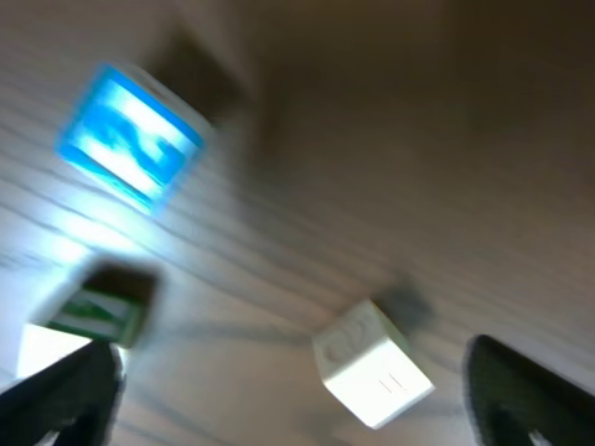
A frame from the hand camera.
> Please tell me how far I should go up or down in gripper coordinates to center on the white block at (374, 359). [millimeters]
36mm down
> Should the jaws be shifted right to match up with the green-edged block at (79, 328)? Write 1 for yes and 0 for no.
0
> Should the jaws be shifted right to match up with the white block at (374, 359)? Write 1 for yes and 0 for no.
1
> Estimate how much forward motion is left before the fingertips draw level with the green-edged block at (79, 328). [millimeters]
38mm
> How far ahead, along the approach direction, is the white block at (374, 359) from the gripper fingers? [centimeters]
4.1cm
